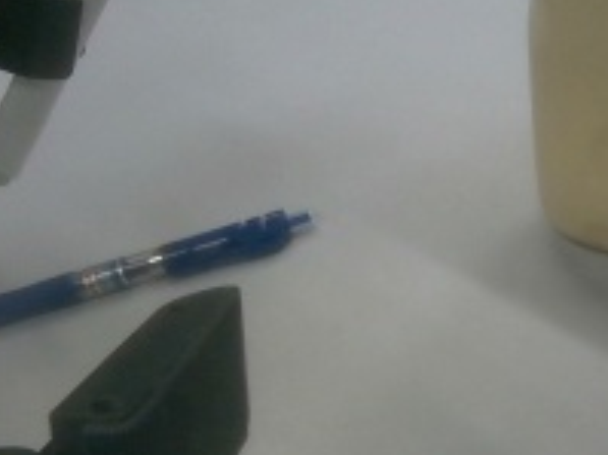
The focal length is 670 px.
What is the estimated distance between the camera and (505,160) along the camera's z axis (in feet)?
0.872

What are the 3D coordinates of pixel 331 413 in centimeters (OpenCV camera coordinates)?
(0.9, 5.7, 20.0)

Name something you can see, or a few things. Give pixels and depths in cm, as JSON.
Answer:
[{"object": "blue pen", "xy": [129, 270], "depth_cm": 26.6}]

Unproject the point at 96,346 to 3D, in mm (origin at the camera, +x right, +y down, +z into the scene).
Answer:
(-73, 43, 249)

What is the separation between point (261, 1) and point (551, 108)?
29.2 centimetres

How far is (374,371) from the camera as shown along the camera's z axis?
20.7 cm

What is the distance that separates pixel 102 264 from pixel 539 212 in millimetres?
167

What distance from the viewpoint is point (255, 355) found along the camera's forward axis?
22.5cm

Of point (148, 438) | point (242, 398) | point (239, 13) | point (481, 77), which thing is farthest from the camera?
point (239, 13)

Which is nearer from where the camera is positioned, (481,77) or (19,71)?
(19,71)

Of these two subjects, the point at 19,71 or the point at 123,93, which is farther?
the point at 123,93

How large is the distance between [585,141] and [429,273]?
0.073m

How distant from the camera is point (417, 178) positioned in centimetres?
27.2

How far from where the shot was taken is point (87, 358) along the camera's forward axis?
0.246 meters

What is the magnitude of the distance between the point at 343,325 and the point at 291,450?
4.8 cm

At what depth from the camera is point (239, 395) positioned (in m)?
0.094

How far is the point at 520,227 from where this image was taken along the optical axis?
0.236 meters

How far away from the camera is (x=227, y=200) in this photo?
0.963ft
